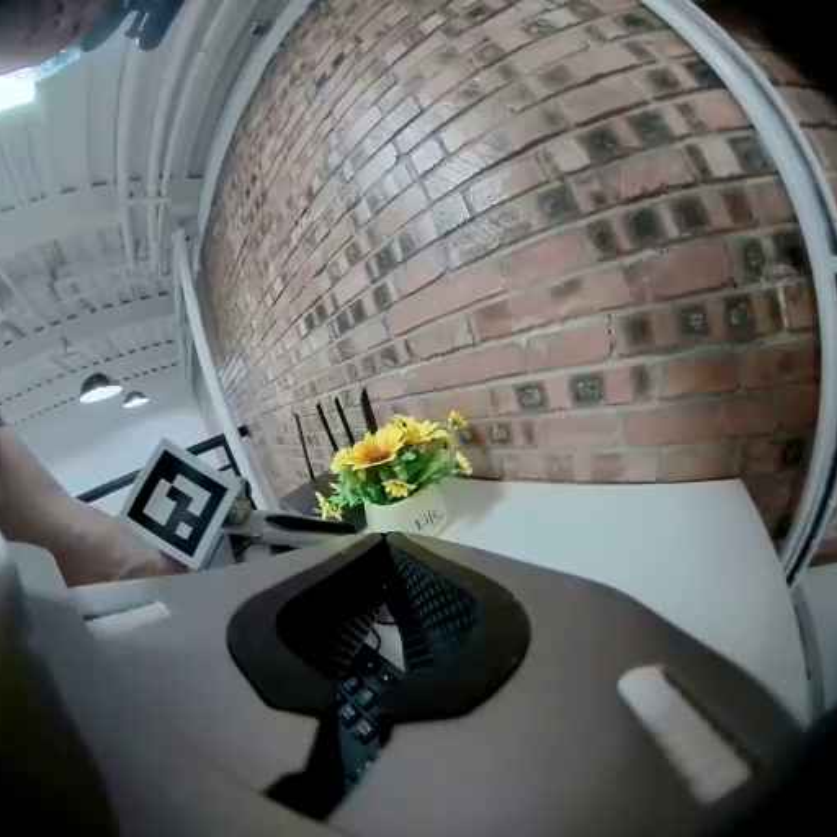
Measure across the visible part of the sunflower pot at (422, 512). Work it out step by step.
Physical size ≈ 11.7 cm
Edges: (368, 528), (445, 507)
Apparent size = √((445 − 368)² + (528 − 507)²) = 80 px
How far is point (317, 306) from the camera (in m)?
0.622
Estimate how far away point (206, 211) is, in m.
1.125
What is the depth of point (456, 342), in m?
0.393
